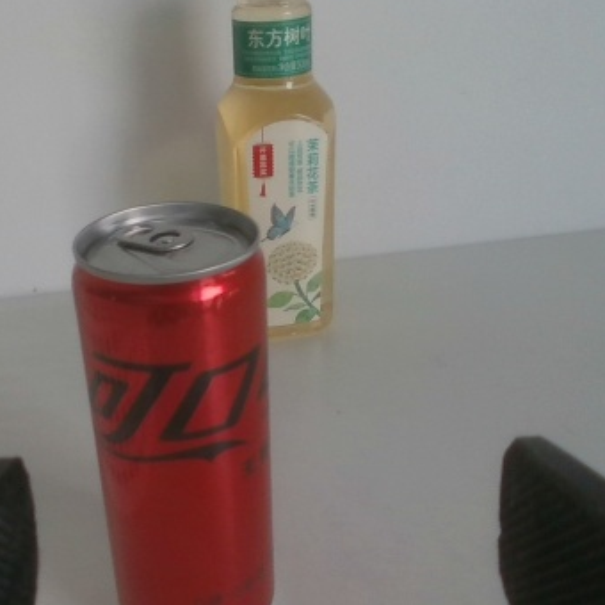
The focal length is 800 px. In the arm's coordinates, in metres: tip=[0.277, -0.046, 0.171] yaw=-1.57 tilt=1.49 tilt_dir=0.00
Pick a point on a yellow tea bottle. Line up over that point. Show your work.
Yellow tea bottle: pixel (282, 159)
Going straight down, the gripper lands: below the picture
Error right in the picture ~ 0.015 m
Error up in the picture ~ 0.317 m
Picture right, in the arm's axes = (cos(yaw), sin(yaw)) = (cos(-1.57), sin(-1.57)) = (0.001, -1.000)
Picture up, in the arm's axes = (-sin(yaw), cos(yaw)) = (1.000, 0.001)
Move = error right * picture right + error up * picture up = 0.015 * (0.001, -1.000) + 0.317 * (1.000, 0.001) = (0.317, -0.015) m
Goal = tip + move = (0.277, -0.046) + (0.317, -0.015) = (0.594, -0.061) m
Length of the move = sqrt(0.317**2 + (-0.015)**2) = 0.317 m
Already lined up (within 0.02 m)? 0.317 >= 0.02, so no
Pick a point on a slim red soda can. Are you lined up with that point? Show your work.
Slim red soda can: pixel (180, 433)
Going straight down, the gripper lands: below the picture
Error right in the picture ~ -0.023 m
Error up in the picture ~ 0.100 m
Picture right, in the arm's axes = (cos(yaw), sin(yaw)) = (cos(-1.57), sin(-1.57)) = (0.001, -1.000)
Picture up, in the arm's axes = (-sin(yaw), cos(yaw)) = (1.000, 0.001)
Move = error right * picture right + error up * picture up = -0.023 * (0.001, -1.000) + 0.100 * (1.000, 0.001) = (0.100, 0.023) m
Goal = tip + move = (0.277, -0.046) + (0.100, 0.023) = (0.377, -0.023) m
Length of the move = sqrt(0.100**2 + 0.023**2) = 0.103 m
Lined up (within 0.02 m)? 0.103 >= 0.02, so no
